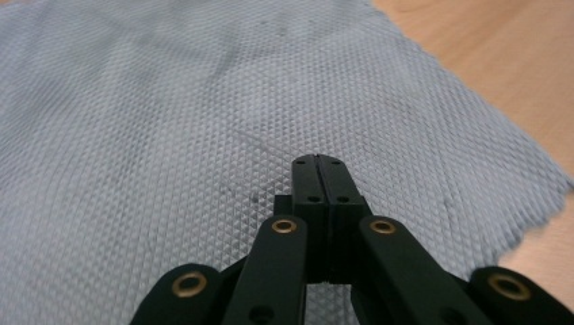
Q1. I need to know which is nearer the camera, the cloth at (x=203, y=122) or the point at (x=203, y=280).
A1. The point at (x=203, y=280).

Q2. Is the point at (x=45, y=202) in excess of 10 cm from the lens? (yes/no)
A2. Yes.

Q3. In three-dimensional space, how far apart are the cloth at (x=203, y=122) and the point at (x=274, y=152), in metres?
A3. 0.045 m.

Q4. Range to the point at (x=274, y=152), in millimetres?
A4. 143 mm.

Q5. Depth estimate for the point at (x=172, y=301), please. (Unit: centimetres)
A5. 5.5 cm.

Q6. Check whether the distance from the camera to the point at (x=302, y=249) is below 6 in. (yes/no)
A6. Yes.

